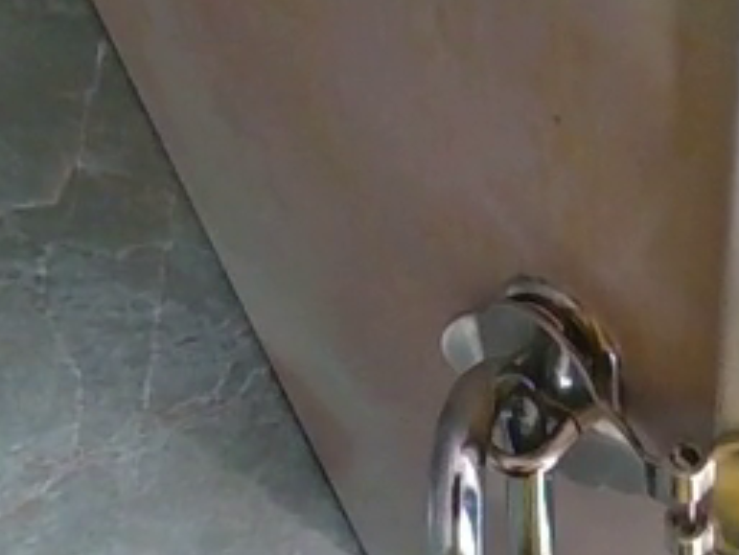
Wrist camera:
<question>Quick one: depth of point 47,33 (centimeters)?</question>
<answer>11.0</answer>
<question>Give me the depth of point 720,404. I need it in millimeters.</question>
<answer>72</answer>
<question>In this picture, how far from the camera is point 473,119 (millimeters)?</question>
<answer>71</answer>
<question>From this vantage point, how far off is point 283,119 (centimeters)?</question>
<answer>9.1</answer>
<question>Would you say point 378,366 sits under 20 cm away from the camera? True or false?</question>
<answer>true</answer>
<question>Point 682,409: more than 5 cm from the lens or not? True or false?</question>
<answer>true</answer>
